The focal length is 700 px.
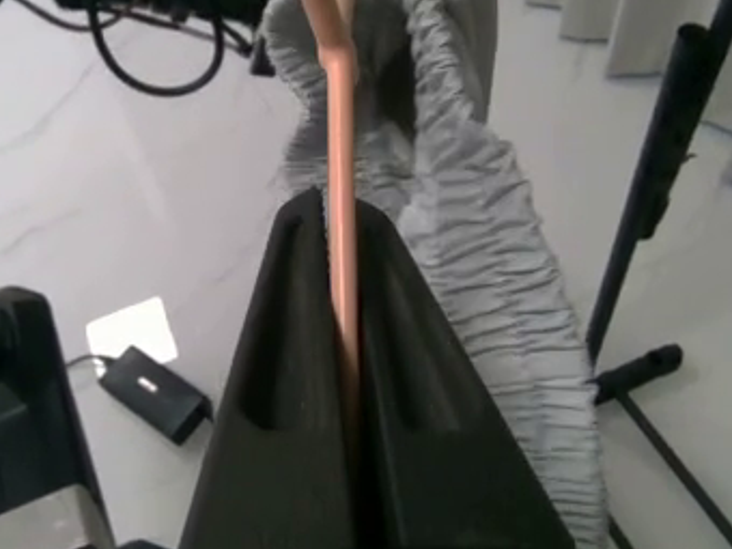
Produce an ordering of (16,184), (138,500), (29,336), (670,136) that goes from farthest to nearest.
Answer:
(16,184) > (138,500) > (670,136) > (29,336)

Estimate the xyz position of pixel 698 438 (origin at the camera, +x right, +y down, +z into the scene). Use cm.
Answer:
(53.0, 26.1, 121.1)

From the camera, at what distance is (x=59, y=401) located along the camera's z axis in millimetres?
566

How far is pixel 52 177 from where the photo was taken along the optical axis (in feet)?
5.434

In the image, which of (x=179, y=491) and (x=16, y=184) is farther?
(x=16, y=184)

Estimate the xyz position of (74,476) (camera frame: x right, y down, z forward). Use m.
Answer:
(-0.229, 0.159, 0.526)

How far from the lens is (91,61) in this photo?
1912 millimetres

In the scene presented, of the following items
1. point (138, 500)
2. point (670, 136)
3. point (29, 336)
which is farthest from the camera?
point (138, 500)

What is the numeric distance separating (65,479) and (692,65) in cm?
65.8

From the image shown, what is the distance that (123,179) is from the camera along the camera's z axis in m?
1.637

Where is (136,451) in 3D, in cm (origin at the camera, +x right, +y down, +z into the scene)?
(-42.1, 32.3, 124.2)

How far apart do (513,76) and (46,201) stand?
3.920 ft

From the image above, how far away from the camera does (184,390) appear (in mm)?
1257

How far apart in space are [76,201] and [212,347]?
1.863ft

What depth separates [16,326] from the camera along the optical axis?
59.2 centimetres

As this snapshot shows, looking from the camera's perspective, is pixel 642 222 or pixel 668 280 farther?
pixel 668 280

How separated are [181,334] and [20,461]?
85.5 cm

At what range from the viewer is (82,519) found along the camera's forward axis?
50.5cm

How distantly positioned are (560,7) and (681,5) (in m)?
0.400

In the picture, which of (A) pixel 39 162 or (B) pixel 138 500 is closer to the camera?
(B) pixel 138 500

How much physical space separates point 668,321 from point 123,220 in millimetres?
1149

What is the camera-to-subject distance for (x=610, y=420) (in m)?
1.229

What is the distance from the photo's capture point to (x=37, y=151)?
1711mm
